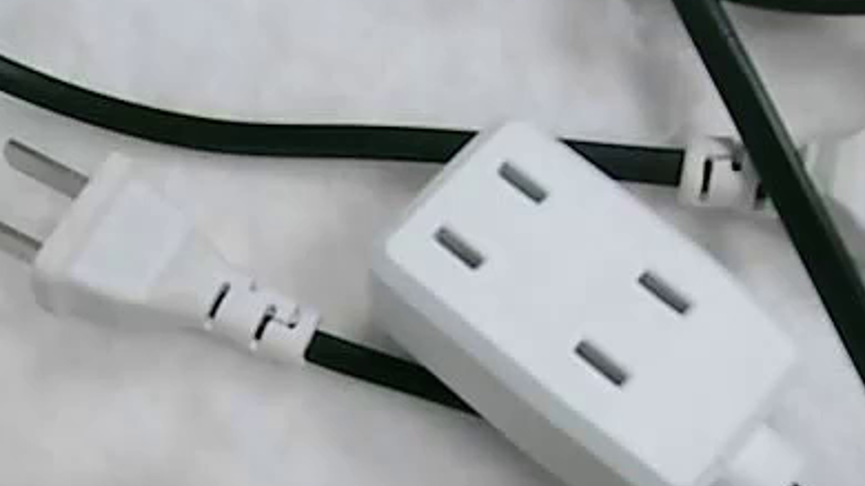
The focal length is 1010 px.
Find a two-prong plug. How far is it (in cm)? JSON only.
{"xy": [127, 245], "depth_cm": 13.0}
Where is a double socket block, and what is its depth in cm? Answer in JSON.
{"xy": [584, 316], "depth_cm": 11.0}
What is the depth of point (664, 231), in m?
0.114
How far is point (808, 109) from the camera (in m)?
0.130
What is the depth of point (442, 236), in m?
0.114
